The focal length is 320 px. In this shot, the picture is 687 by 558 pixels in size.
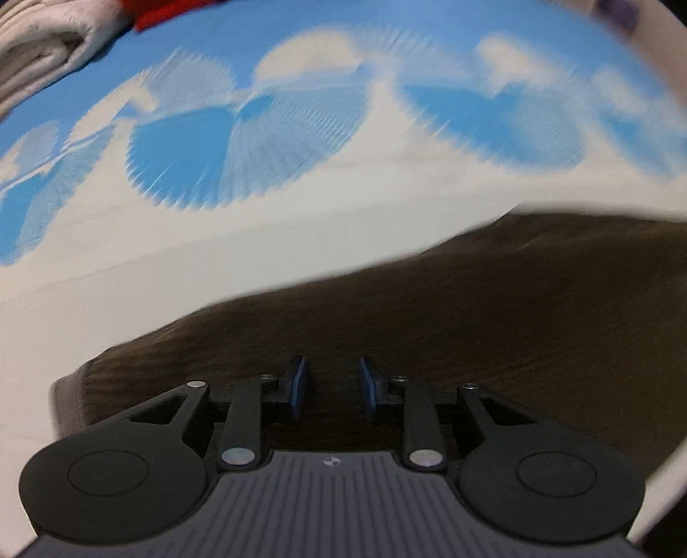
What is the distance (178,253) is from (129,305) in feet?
0.187

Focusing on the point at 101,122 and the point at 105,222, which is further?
the point at 101,122

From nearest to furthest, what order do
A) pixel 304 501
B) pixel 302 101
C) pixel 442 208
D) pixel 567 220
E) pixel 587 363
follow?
pixel 304 501
pixel 587 363
pixel 567 220
pixel 442 208
pixel 302 101

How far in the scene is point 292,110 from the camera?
284mm

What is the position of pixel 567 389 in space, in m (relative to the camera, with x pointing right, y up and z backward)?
(0.142, -0.064, -0.150)

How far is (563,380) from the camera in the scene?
0.496ft

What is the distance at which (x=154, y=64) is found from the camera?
34.2 cm

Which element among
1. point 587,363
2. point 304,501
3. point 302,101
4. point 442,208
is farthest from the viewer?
point 302,101

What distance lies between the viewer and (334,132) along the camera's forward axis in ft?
0.888

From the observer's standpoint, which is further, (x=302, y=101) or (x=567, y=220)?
(x=302, y=101)

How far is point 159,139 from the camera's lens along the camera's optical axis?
275 mm

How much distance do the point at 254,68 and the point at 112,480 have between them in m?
0.416

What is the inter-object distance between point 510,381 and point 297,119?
11.15 inches

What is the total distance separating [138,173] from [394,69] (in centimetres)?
31.2

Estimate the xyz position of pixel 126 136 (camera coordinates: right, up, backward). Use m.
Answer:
(-0.242, 0.172, -0.279)

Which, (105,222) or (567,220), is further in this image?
(105,222)

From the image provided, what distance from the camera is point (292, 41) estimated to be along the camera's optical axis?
1.131 feet

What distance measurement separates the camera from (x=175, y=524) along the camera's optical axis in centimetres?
3.7

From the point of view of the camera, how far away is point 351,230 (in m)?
0.231

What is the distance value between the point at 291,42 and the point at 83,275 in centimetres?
38.8

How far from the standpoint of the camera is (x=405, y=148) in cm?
26.3

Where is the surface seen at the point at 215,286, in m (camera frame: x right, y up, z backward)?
(-0.085, -0.001, -0.214)

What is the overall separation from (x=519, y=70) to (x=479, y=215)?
32.5cm
